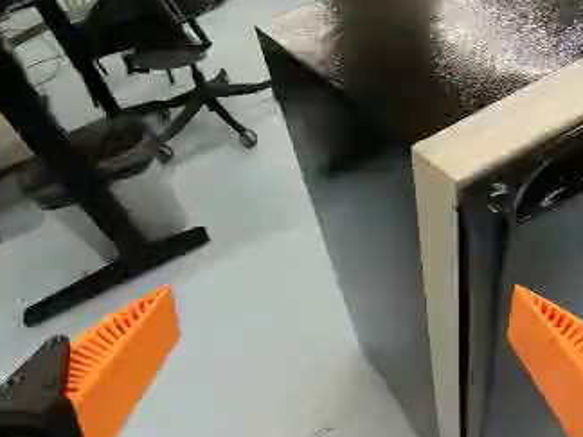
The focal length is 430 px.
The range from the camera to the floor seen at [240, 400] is 1.0 m.
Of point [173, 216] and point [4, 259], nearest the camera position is point [173, 216].
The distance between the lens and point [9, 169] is 2.0 m.
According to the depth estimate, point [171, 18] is 1.4 m from the camera.
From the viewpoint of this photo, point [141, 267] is 1.4 m away.
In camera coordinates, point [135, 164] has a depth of 1.3 m.
